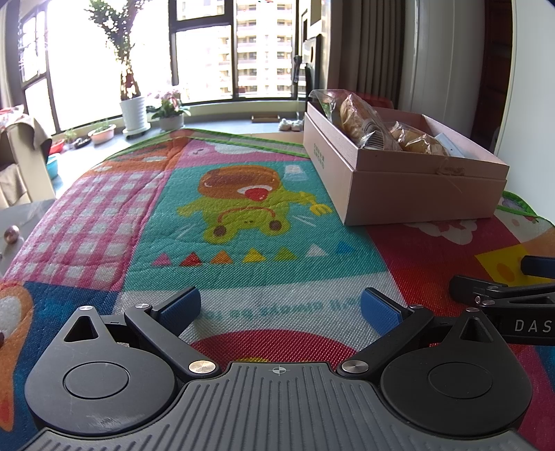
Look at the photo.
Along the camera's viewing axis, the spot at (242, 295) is 6 inches out.
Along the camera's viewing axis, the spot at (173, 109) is 90 inches out.
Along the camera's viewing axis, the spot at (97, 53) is 78 inches out.
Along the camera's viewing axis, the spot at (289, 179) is 11 inches out.
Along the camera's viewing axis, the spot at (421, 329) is 3 inches out.
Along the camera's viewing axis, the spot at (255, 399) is 2 inches out.
